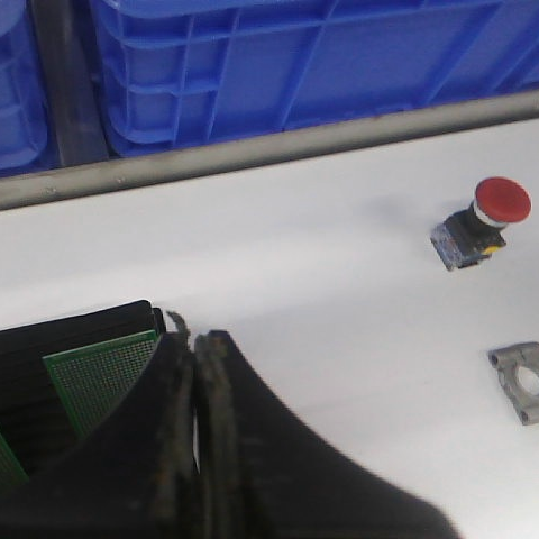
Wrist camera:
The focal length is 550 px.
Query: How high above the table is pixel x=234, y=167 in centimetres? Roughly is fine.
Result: 0 cm.
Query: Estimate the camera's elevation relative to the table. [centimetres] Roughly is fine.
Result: 38 cm.
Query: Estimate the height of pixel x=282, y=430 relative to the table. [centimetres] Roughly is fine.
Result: 30 cm.
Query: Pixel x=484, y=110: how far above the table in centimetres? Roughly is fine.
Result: 2 cm.
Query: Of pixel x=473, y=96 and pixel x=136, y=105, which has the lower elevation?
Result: Pixel x=473, y=96.
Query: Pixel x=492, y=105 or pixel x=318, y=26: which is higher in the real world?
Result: Pixel x=318, y=26.
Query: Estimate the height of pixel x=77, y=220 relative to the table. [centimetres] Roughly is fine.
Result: 0 cm.
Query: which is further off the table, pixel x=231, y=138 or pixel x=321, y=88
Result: Pixel x=321, y=88.
